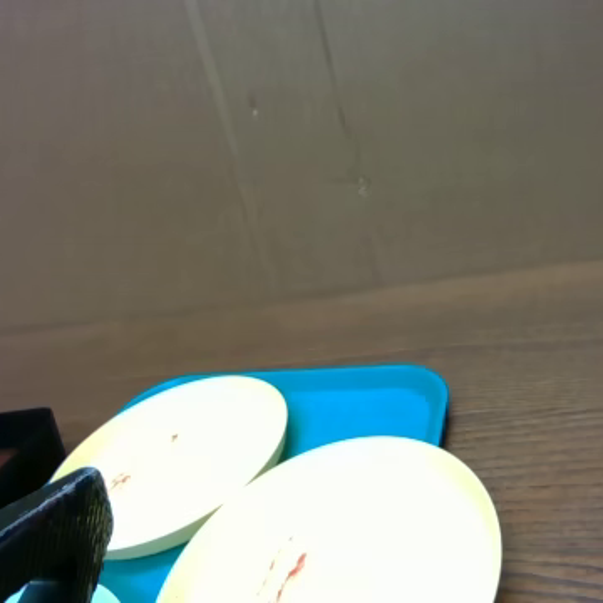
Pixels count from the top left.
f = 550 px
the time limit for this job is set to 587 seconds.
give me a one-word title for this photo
dishes
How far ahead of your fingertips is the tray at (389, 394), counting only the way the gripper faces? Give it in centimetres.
30.2 cm
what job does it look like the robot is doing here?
it looks like it's clearing or handling used dishes on a tray.
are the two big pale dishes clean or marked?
they both have some reddish or brownish marks on them.
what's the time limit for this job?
the time limit is 587 seconds.
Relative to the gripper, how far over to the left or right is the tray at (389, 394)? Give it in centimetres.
1.6 cm right
